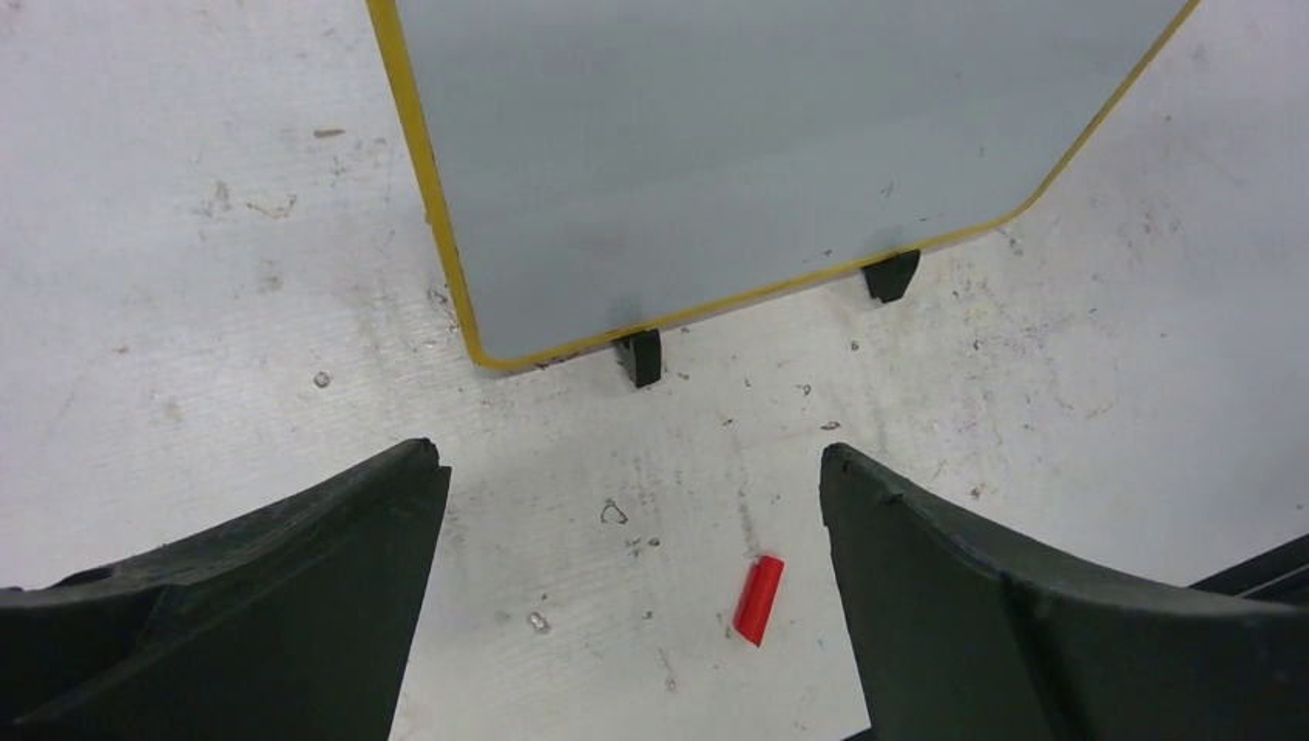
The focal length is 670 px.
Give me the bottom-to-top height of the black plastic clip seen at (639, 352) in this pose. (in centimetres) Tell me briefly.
It's 2.8 cm tall.
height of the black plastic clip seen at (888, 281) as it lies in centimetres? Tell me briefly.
I'd say 3.2 cm.
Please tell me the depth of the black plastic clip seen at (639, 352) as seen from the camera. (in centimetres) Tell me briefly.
Estimated at 29.8 cm.
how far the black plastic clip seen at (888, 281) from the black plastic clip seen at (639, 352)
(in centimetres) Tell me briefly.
Straight line: 13.7 cm.
